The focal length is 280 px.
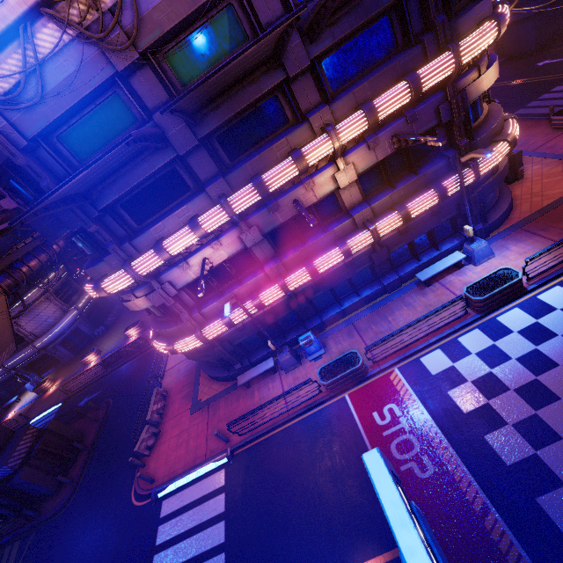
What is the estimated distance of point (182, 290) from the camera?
47.2 feet

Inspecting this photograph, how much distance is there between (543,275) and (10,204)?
104 feet

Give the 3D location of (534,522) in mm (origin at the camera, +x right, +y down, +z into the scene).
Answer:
(6907, 6570, 7688)

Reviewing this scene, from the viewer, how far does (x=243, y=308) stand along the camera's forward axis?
13.8m

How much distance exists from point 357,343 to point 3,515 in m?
26.5

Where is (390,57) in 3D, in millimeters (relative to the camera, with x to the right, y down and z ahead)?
(4291, -8842, 11117)

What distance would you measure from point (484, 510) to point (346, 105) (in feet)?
47.5

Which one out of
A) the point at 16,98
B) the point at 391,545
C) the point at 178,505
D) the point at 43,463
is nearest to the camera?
the point at 391,545

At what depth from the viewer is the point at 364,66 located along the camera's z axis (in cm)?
1126

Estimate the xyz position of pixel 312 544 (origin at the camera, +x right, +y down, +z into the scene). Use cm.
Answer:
(109, 917, 983)

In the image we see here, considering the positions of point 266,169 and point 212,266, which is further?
point 212,266

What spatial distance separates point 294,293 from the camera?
14797 millimetres

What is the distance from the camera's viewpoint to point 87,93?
31.7ft

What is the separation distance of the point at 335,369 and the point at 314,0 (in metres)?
14.3

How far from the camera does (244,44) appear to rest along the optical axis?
10.1 m

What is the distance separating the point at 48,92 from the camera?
9453mm

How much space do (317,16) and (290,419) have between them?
15685 millimetres

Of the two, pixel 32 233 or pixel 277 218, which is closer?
pixel 277 218

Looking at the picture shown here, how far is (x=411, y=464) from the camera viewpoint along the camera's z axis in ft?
32.9

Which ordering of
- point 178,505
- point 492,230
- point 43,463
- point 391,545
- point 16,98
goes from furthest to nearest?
point 43,463, point 492,230, point 178,505, point 16,98, point 391,545

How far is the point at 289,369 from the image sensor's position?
620 inches

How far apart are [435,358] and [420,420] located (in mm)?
2832

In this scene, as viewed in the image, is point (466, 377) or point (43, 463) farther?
point (43, 463)
